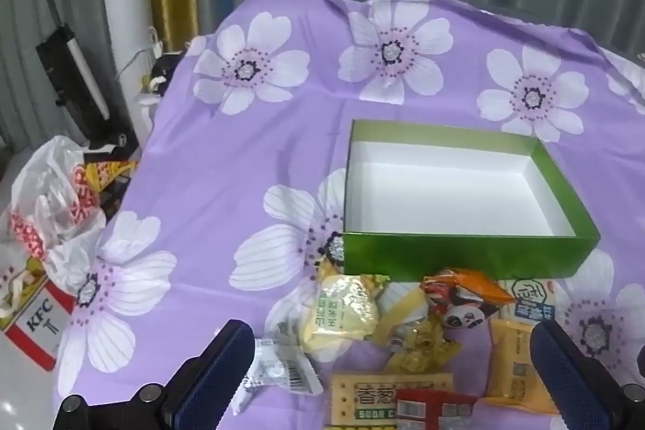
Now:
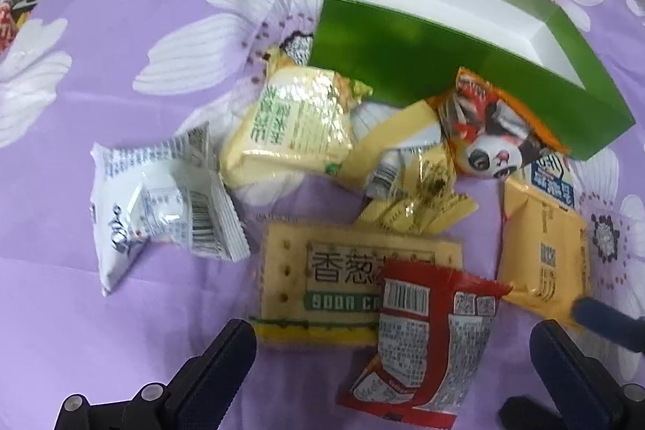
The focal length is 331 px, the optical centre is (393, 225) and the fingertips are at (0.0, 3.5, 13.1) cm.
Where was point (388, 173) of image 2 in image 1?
[400, 337]
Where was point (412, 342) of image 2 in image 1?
out of view
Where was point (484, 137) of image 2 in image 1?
[454, 308]
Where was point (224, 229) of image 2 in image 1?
[307, 379]
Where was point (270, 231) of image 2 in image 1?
[333, 379]
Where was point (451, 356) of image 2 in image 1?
out of view
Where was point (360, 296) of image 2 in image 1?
[387, 410]
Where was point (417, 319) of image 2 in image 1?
[417, 420]
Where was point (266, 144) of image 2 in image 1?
[325, 326]
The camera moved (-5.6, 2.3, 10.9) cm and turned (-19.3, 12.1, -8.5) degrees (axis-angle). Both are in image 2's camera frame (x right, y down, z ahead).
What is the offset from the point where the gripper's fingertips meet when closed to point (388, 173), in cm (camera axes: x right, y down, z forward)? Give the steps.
Same point in image 1: (400, 337)
Lens distortion: small
Without the rotation = (400, 337) rotated by (19.3, -12.1, 8.5) degrees = (322, 217)
Disparity in x = 322 - 388 = -66 px
Pixels from centre = 322 - 393 = -71 px
Depth = (focal length * move right - pixels from centre * move ahead) / disparity = (331 * (-5.6) - (-71) * 10.9) / (-66) = (-1853.6 - (-773.9)) / (-66) = -1079.7 / (-66) = 16.4 cm
Right of the camera = (x - centre x) * depth / focal length = (388 - 393) * 16.4 / 331 = -0.2 cm
Down from the camera = (y - centre y) * depth / focal length = (173 - 225) * 16.4 / 331 = -2.6 cm
From the fingertips = (right, down, depth) - fingertips = (-0.2, -2.6, 16.4) - (0.0, 3.5, 13.1) = (-0.2, -6.1, 3.3) cm
Between the fingers? no
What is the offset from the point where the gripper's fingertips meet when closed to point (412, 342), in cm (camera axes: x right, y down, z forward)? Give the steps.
Same point in image 1: out of view, so can't triangulate
Estimated depth ~ 13.0 cm
Right of the camera ~ 0.8 cm
Down from the camera ~ 4.8 cm
From the fingertips = (right, down, depth) - fingertips = (0.8, 4.8, 13.0) - (0.0, 3.5, 13.1) = (0.8, 1.3, -0.1) cm
Between the fingers? maybe
